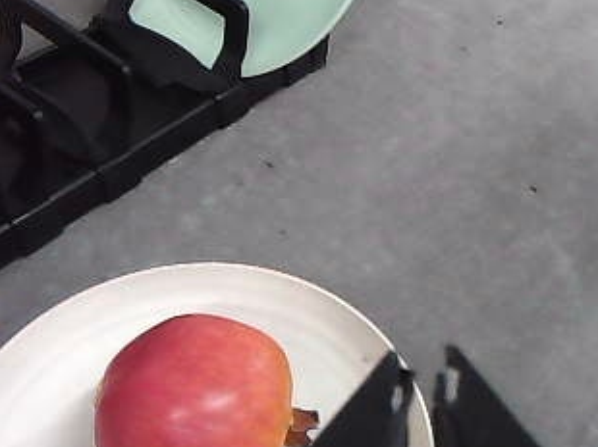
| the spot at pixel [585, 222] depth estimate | 528 mm |
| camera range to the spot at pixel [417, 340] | 461 mm |
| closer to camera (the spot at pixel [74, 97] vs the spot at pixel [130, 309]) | the spot at pixel [130, 309] |
